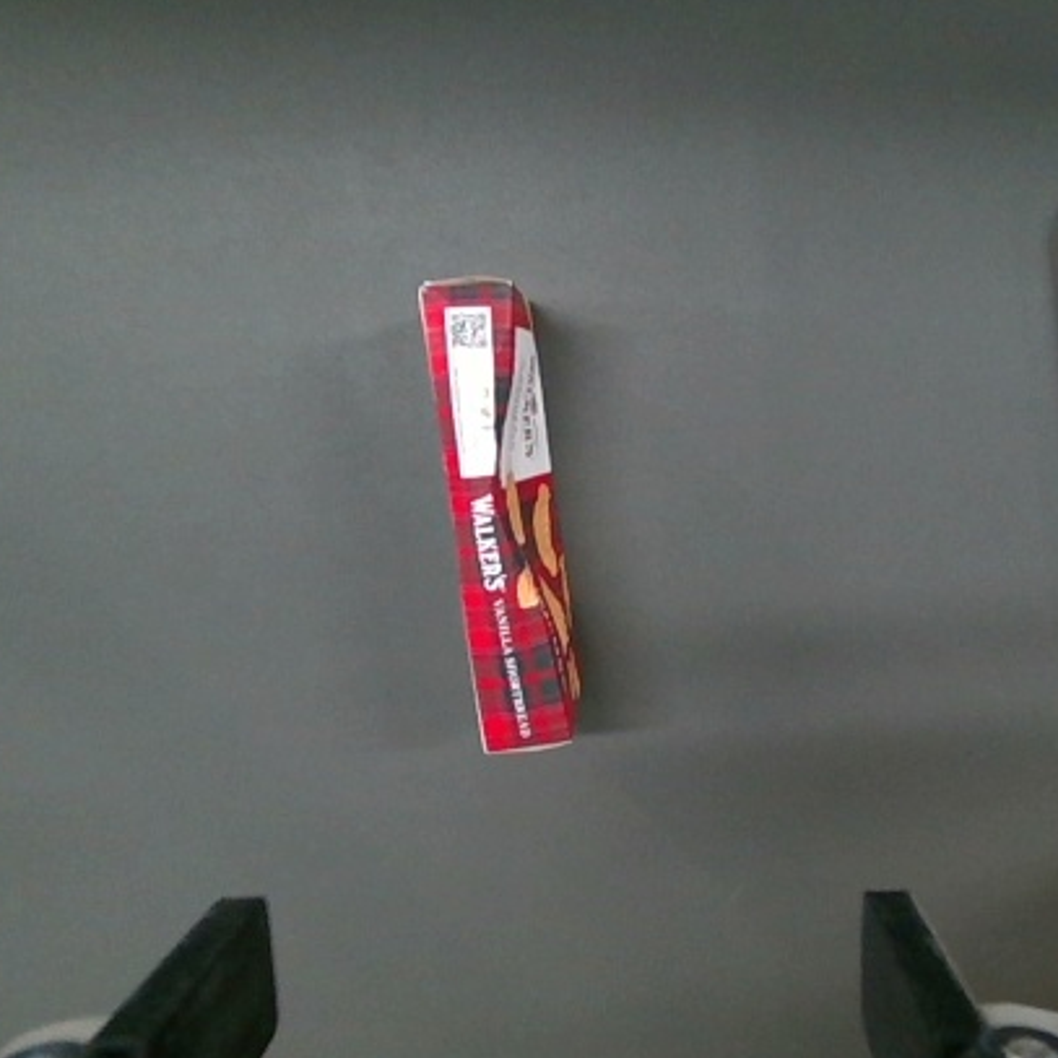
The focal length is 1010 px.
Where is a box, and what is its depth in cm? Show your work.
Pixel: (479, 323)
Endpoints: (472, 279), (536, 747)
Span in the image = sqrt((536 - 472)^2 + (747 - 279)^2) = 472 px
Physical span ≈ 21.2 cm
Depth = focal length * physical span / span in the image = 1010 * 21.2 / 472 = 45.4 cm
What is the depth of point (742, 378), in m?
0.53
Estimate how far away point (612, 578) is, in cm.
55.0
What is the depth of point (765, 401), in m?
0.54
